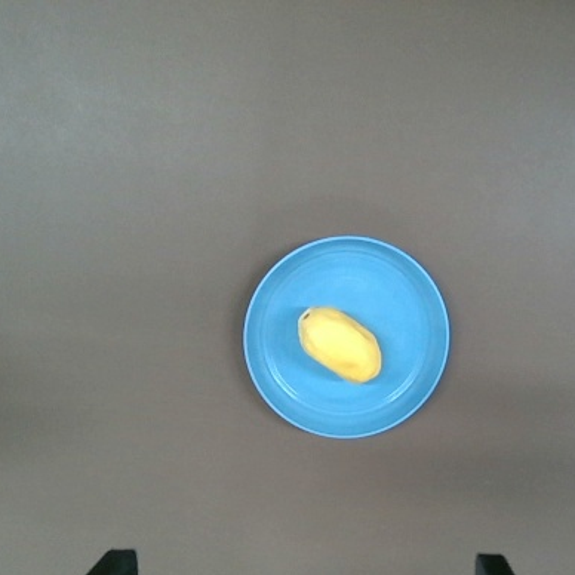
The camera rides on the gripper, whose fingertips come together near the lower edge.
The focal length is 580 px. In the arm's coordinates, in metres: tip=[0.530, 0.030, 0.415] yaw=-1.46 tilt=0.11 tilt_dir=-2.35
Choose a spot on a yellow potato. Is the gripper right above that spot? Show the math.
Yellow potato: at (334, 337)
Where the gripper would land: (305, 344)
Offset right in the image ~ 0.025 m
Offset up in the image ~ 0.007 m
Image right, in the arm's axes = (cos(yaw), sin(yaw)) = (cos(-1.46), sin(-1.46)) = (0.111, -0.994)
Image up, in the arm's axes = (-sin(yaw), cos(yaw)) = (0.994, 0.111)
Move = offset right * image right + offset up * image up = 0.025 * (0.111, -0.994) + 0.007 * (0.994, 0.111) = (0.010, -0.024) m
Goal = tip + move = (0.530, 0.030) + (0.010, -0.024) = (0.540, 0.006) m
Length of the move = sqrt(0.010**2 + (-0.024)**2) = 0.026 m
Lined up (within 0.02 m)? 0.026 >= 0.02, so no
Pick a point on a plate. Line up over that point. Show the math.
Plate: at (356, 274)
Where the gripper would land: (305, 344)
Offset right in the image ~ 0.050 m
Offset up in the image ~ 0.060 m
Image right, in the arm's axes = (cos(yaw), sin(yaw)) = (cos(-1.46), sin(-1.46)) = (0.111, -0.994)
Image up, in the arm's axes = (-sin(yaw), cos(yaw)) = (0.994, 0.111)
Move = offset right * image right + offset up * image up = 0.050 * (0.111, -0.994) + 0.060 * (0.994, 0.111) = (0.065, -0.043) m
Goal = tip + move = (0.530, 0.030) + (0.065, -0.043) = (0.595, -0.013) m
Length of the move = sqrt(0.065**2 + (-0.043)**2) = 0.078 m
Lined up before moving (within 0.02 m)? 0.078 >= 0.02, so no
